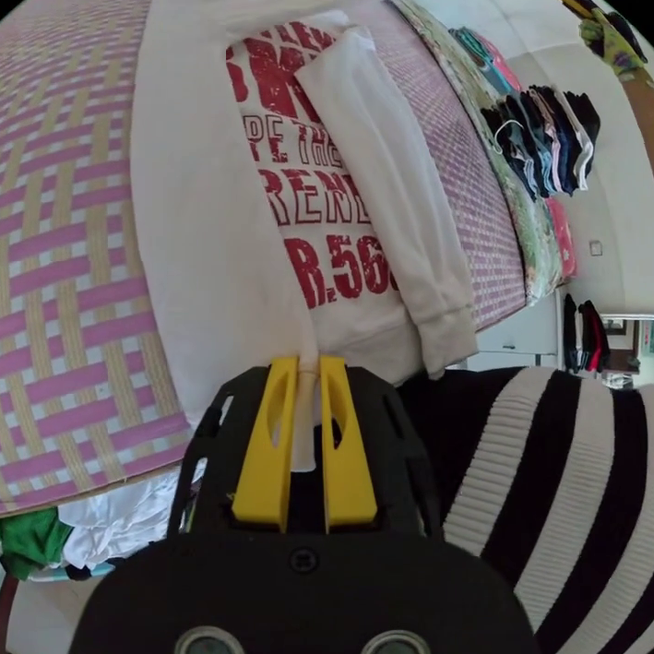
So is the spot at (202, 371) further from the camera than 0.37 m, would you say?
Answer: No
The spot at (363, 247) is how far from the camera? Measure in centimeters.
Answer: About 23.2 cm
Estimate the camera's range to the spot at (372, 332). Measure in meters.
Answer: About 0.223 m
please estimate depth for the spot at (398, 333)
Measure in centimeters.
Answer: About 24.5 cm
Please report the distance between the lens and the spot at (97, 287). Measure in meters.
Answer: About 0.118 m
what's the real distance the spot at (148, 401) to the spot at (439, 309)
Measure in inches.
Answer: About 10.2 in
